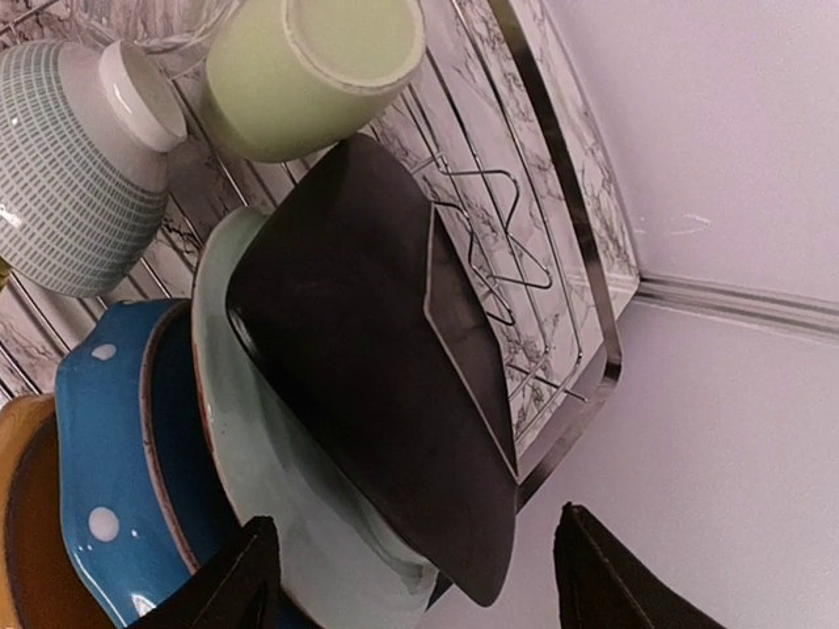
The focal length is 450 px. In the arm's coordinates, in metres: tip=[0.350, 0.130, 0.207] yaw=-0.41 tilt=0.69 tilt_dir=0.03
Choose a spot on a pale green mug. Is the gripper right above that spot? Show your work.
Pale green mug: pixel (302, 71)
Spot straight below the gripper: (357, 485)
Error right in the image ≈ 0.006 m (as if seen from straight overhead; perspective puts the point's pixel left of the landing spot)
Error up in the image ≈ 0.119 m
Image right, in the arm's axes = (cos(yaw), sin(yaw)) = (cos(-0.41), sin(-0.41)) = (0.917, -0.399)
Image up, in the arm's axes = (-sin(yaw), cos(yaw)) = (0.399, 0.917)
Move = error right * image right + error up * image up = 0.006 * (0.917, -0.399) + 0.119 * (0.399, 0.917) = (0.053, 0.107) m
Target = tip + move = (0.350, 0.130) + (0.053, 0.107) = (0.403, 0.237) m
Distance to move = sqrt(0.053^2 + 0.107^2) = 0.119 m
Lined up (within 0.02 m)? 0.119 >= 0.02, so no
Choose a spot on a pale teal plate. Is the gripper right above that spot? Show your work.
Pale teal plate: pixel (350, 573)
Spot straight below the gripper: (357, 485)
Error right in the image ≈ -0.004 m
Error up in the image ≈ -0.031 m
Image right, in the arm's axes = (cos(yaw), sin(yaw)) = (cos(-0.41), sin(-0.41)) = (0.917, -0.399)
Image up, in the arm's axes = (-sin(yaw), cos(yaw)) = (0.399, 0.917)
Move = error right * image right + error up * image up = -0.004 * (0.917, -0.399) + (-0.031) * (0.399, 0.917) = (-0.016, -0.027) m
Target = tip + move = (0.350, 0.130) + (-0.016, -0.027) = (0.334, 0.103) m
Distance to move = sqrt((-0.016)^2 + (-0.027)^2) = 0.031 m
Lined up (within 0.02 m)? 0.031 >= 0.02, so no
